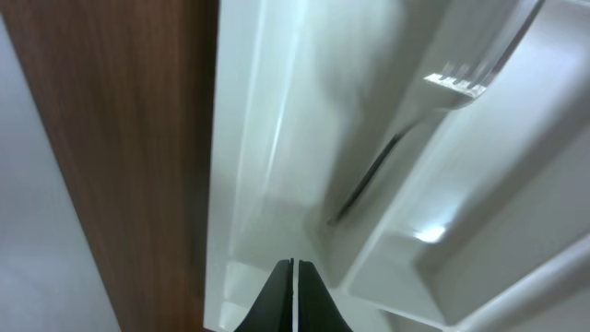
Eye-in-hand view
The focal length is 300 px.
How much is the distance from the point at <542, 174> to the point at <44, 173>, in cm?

They're about 43.9 centimeters apart.

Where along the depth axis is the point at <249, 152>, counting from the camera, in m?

It's roughly 0.204 meters from the lens.

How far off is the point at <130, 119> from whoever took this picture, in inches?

Estimated at 10.2 inches.

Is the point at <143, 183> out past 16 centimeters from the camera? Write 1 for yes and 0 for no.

1

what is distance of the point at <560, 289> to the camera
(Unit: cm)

Approximately 24.9 centimeters.

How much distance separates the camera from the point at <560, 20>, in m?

Looks like 0.148 meters.

